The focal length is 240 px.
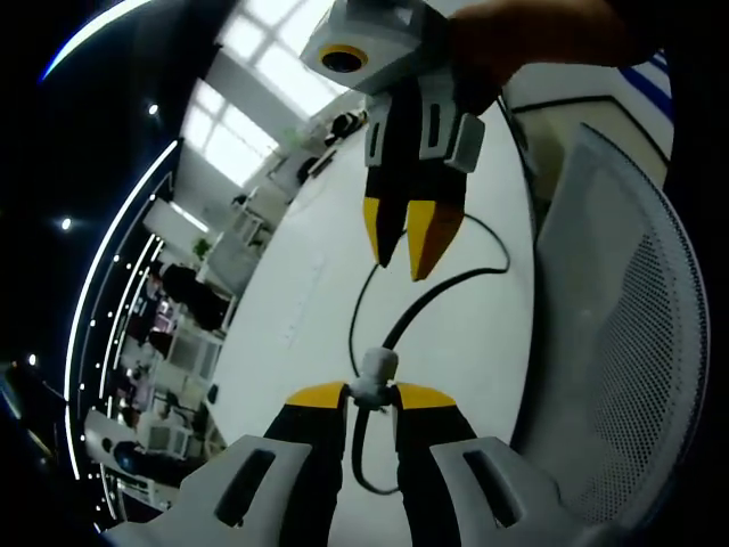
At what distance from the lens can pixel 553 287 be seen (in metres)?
0.275

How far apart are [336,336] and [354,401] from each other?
1.409 feet

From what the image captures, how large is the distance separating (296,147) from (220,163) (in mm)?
1620

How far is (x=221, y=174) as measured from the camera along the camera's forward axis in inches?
130.64

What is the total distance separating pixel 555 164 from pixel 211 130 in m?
4.028

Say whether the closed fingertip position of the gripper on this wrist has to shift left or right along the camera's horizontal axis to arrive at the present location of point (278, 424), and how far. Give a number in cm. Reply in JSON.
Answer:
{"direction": "left", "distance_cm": 3.3}

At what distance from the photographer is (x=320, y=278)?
68.9 cm

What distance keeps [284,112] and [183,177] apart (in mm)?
3019

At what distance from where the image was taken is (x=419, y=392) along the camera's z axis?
9.2 centimetres

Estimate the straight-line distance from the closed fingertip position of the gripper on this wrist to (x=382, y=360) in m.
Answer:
0.015

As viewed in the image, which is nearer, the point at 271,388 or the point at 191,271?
the point at 271,388

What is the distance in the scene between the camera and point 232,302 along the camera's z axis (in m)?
1.583

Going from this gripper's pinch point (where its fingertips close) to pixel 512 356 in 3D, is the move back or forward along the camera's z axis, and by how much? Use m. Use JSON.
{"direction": "forward", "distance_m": 0.167}

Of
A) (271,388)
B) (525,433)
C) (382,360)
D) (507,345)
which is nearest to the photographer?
(382,360)

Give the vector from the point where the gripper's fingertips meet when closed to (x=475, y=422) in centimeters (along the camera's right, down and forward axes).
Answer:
(14.4, 14.5, 14.9)

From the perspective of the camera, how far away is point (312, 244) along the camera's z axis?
836 mm

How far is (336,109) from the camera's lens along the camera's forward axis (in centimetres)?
206.9

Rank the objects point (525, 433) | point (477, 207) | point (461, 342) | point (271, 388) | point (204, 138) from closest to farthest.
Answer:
point (525, 433) < point (461, 342) < point (477, 207) < point (271, 388) < point (204, 138)

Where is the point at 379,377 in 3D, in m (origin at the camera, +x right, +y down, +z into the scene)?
(0.006, 0.052, 0.114)

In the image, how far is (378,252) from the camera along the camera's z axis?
15.9 cm

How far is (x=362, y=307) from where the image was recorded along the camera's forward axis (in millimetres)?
522

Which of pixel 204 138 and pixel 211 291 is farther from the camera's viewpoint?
pixel 204 138

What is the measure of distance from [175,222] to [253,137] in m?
2.825

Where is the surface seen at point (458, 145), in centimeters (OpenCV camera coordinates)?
(4.4, -6.3, 9.9)

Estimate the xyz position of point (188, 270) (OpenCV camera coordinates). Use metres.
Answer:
(-1.945, -0.047, 2.075)

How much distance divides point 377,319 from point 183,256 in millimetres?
5433

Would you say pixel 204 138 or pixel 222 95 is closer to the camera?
pixel 222 95
